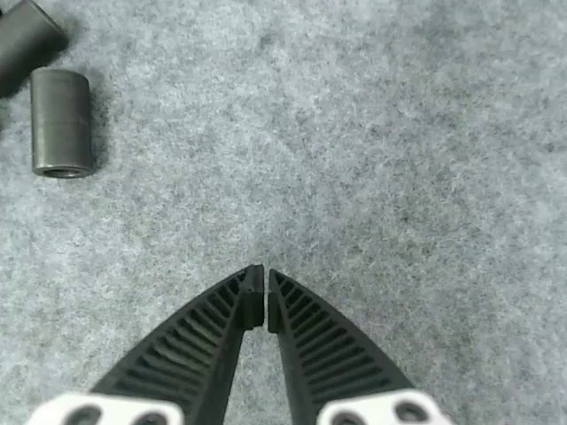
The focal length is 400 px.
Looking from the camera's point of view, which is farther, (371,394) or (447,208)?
(447,208)

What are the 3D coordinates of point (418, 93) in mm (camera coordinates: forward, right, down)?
(146, 46, -44)

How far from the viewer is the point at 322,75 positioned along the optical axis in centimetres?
14.8

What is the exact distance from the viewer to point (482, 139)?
0.144m

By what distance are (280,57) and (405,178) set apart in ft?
0.210

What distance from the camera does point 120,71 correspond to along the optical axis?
0.489ft

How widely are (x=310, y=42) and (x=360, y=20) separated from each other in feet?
0.066

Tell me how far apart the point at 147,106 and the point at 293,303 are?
90mm

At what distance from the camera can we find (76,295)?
0.140 meters

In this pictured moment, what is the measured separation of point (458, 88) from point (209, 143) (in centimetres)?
9.3

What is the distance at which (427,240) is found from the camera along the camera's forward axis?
14.0 centimetres

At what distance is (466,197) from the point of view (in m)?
0.142

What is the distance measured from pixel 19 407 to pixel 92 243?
0.200 ft

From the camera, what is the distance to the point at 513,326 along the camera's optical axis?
0.446 feet

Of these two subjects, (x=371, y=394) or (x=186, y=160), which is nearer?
(x=371, y=394)

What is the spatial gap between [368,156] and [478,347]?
0.075 m

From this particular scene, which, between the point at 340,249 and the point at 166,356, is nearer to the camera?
the point at 166,356

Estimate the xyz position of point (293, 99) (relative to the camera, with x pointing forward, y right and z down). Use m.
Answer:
(0.147, 0.001, -0.042)

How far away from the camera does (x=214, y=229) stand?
5.58 inches

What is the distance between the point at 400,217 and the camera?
0.141 meters

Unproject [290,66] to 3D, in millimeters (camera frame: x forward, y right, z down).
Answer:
(148, -1, -54)
